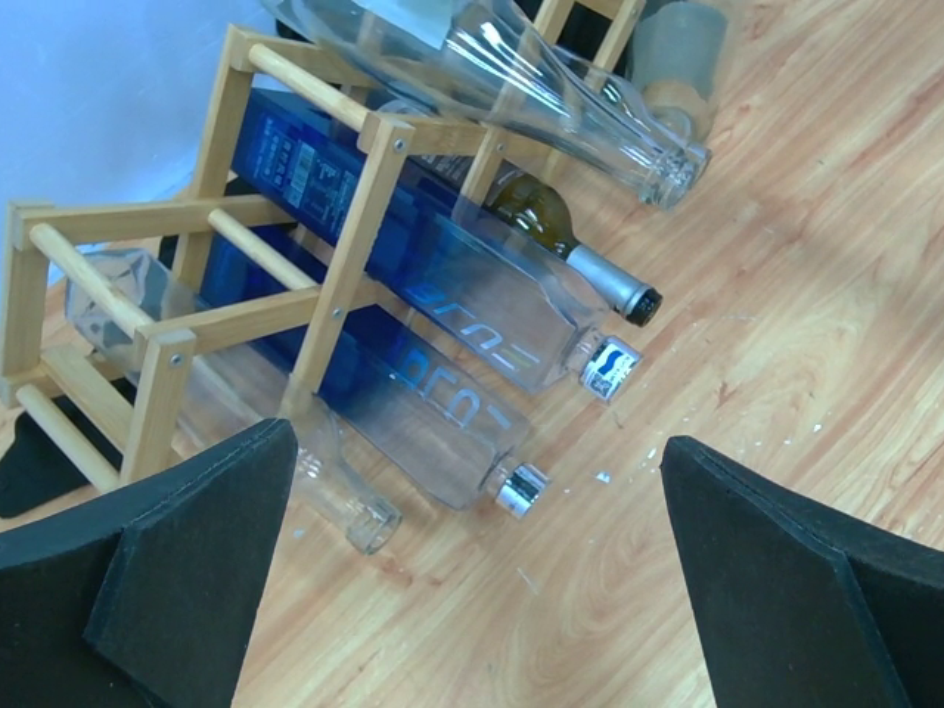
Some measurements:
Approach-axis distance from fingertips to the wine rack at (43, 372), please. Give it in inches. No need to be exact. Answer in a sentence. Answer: The fingertips would draw even with the wine rack at (43, 372) after a forward move of 6 inches.
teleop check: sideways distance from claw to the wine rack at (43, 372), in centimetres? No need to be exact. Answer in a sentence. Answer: The side offset from the fingertips to the wine rack at (43, 372) works out to 26 centimetres to the left.
